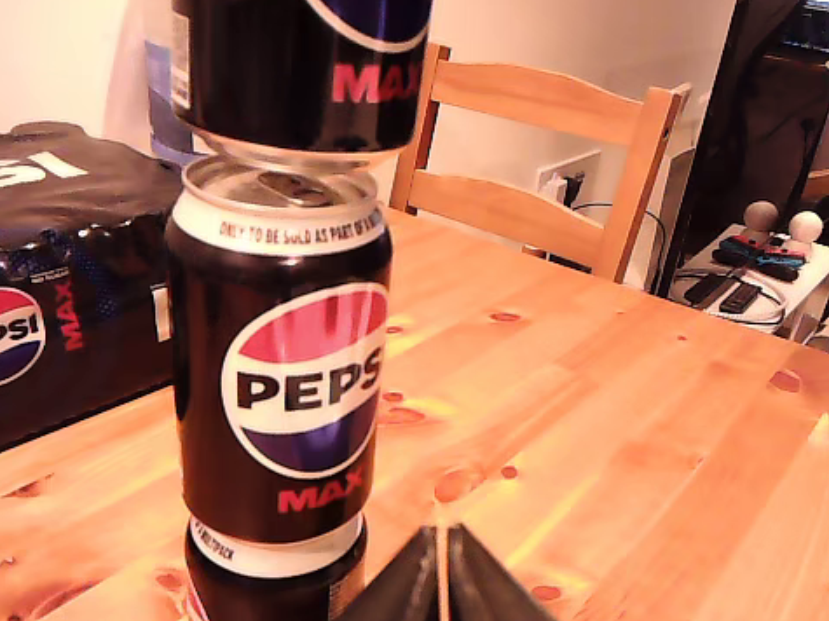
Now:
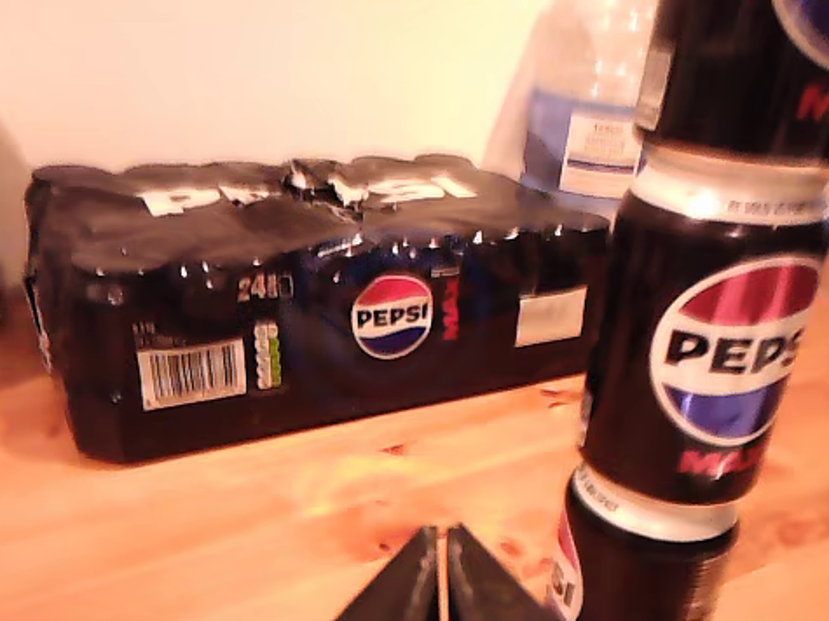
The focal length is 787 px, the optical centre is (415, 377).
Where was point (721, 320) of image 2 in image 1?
[285, 357]
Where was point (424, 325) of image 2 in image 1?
[37, 339]
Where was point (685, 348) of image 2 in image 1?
[254, 390]
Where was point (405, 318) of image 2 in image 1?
[9, 335]
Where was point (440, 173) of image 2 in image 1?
[42, 148]
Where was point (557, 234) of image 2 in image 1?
hidden
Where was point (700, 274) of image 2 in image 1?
[252, 313]
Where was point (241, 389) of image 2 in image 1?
out of view
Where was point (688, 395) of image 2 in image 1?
[270, 436]
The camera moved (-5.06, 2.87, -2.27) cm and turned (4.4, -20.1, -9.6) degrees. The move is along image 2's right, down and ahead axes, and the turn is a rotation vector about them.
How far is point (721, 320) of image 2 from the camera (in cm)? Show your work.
Same point in image 1: (285, 357)
Lens distortion: small
Without the rotation = (285, 357) rotated by (-4.4, 20.1, 9.6) degrees = (563, 420)
Disparity in x = 563 - 721 = -158 px
Pixels from centre = 563 - 415 = 148 px
Depth = (focal length * move right - pixels from centre * move ahead) / disparity = (787 * (-5.06) - 148 * (-2.27)) / (-158) = (-3982.22 - (-335.96)) / (-158) = -3646.26 / (-158) = 23.1 cm
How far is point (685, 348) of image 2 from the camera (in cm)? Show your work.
Same point in image 1: (254, 390)
Lens distortion: small
Without the rotation = (254, 390) rotated by (-4.4, 20.1, 9.6) degrees = (527, 447)
Disparity in x = 527 - 685 = -158 px
Pixels from centre = 527 - 415 = 112 px
Depth = (focal length * move right - pixels from centre * move ahead) / disparity = (787 * (-5.06) - 112 * (-2.27)) / (-158) = (-3982.22 - (-254.24)) / (-158) = -3727.98 / (-158) = 23.6 cm
